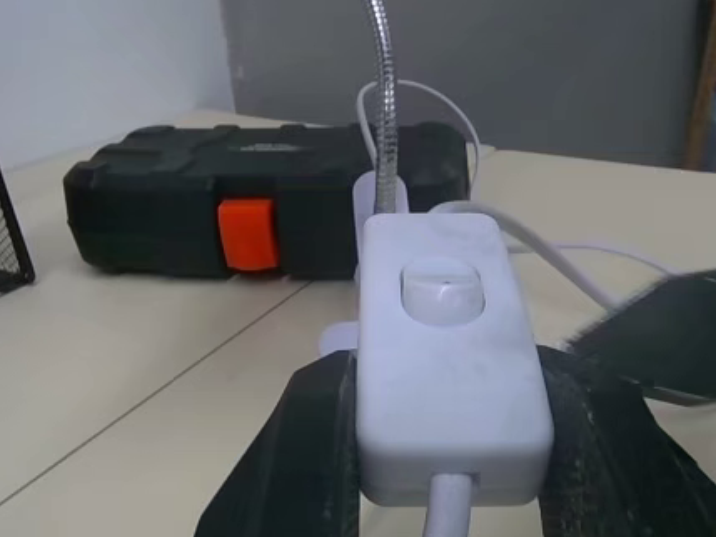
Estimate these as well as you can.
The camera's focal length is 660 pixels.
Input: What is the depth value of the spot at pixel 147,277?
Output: 413 mm
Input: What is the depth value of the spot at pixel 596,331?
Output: 126 mm
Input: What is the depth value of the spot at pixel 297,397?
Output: 77 mm
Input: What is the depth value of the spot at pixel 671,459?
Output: 64 mm
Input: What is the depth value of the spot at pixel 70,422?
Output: 289 mm
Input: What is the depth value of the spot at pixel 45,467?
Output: 264 mm
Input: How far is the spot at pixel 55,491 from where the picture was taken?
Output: 252 mm
